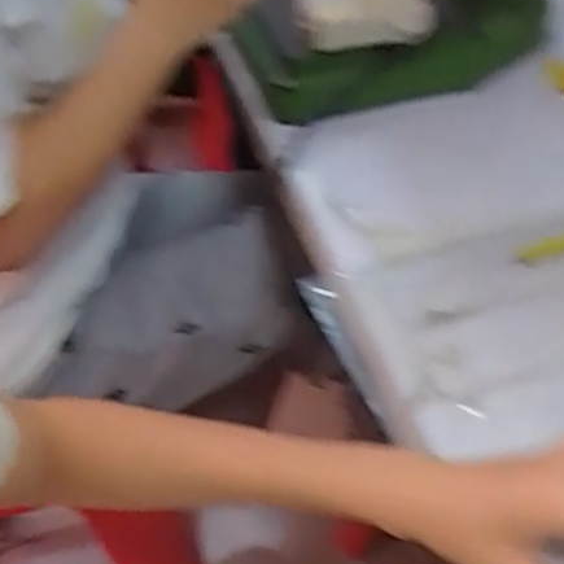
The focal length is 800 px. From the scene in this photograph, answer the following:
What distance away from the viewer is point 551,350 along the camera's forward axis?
50.0 centimetres

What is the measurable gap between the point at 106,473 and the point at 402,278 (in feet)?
0.806

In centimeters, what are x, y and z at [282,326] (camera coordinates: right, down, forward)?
(0.1, 4.3, 74.4)

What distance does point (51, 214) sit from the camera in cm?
63.0

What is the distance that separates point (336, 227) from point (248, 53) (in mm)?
229

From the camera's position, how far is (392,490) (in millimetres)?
388

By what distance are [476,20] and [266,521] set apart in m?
0.747

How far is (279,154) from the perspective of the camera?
0.705 meters

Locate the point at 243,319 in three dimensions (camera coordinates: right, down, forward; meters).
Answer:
(-0.034, 0.036, 0.731)

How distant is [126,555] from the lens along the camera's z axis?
87.7 cm

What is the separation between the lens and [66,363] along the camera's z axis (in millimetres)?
706

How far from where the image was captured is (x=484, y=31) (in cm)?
78.7

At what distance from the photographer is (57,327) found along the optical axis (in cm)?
70.1

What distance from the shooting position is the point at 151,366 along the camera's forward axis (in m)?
0.722

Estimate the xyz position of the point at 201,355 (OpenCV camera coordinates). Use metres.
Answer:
(-0.070, 0.068, 0.724)
